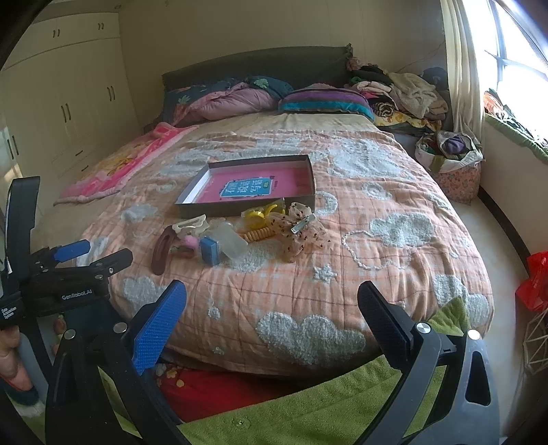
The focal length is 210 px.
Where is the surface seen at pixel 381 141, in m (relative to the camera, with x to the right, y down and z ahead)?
(0.440, -0.333, 0.722)

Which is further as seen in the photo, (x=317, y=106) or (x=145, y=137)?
(x=145, y=137)

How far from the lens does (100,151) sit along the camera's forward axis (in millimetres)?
1838

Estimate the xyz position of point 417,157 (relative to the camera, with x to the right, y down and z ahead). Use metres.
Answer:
(1.110, -0.514, 1.273)

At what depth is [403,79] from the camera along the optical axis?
1283 mm

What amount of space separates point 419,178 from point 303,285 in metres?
0.46

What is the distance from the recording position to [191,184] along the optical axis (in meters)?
0.51

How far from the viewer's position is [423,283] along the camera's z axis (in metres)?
0.26

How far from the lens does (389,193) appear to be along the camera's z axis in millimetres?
443

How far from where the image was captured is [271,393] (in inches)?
10.72

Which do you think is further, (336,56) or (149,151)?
(336,56)

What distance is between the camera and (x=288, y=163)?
1.900ft

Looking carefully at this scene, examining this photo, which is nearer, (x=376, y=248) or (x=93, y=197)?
(x=376, y=248)

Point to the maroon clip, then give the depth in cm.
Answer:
(161, 250), 36.3 cm

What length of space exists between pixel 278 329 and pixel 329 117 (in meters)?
1.20

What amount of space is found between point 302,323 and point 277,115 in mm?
1274

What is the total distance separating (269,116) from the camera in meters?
1.25

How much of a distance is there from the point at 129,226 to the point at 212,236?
0.28 metres
